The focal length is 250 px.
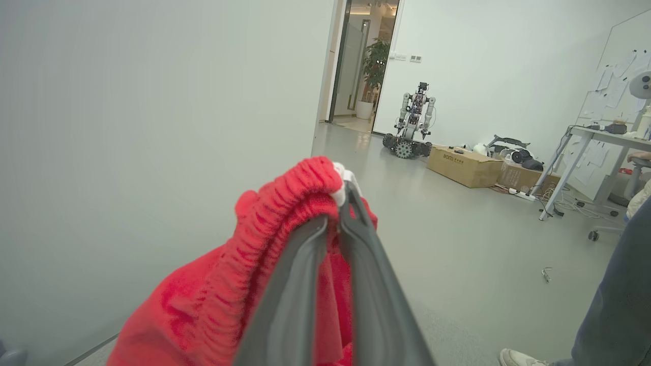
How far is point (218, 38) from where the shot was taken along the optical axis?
0.57 metres

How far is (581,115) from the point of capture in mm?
2609

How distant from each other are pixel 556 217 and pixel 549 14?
7.427ft

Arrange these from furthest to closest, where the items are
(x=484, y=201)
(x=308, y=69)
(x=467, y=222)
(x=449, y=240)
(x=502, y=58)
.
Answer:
1. (x=502, y=58)
2. (x=484, y=201)
3. (x=467, y=222)
4. (x=449, y=240)
5. (x=308, y=69)

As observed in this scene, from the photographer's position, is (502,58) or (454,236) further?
(502,58)

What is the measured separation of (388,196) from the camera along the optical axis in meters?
1.88

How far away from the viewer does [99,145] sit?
442 millimetres

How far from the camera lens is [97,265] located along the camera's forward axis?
0.50 metres

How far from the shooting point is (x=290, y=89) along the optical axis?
0.84 meters

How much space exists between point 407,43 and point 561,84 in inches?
70.99

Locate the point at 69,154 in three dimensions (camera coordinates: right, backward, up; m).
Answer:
(-0.436, -0.406, 0.037)

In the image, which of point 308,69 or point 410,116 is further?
point 410,116

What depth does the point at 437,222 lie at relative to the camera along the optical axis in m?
1.57

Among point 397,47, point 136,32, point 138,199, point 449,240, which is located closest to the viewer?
point 136,32

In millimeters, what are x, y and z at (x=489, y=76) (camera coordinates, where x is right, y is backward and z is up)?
(1970, -2922, 1190)

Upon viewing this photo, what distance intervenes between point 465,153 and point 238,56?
91.59 inches

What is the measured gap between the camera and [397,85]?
3.40 m

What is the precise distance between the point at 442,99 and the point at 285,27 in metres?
3.00

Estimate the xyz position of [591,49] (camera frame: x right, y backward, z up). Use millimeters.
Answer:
(2855, -2468, 1351)

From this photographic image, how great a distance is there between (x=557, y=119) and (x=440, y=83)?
4.453ft

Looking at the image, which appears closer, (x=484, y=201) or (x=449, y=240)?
(x=449, y=240)

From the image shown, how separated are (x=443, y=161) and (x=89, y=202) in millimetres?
2595

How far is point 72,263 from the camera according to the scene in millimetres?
460
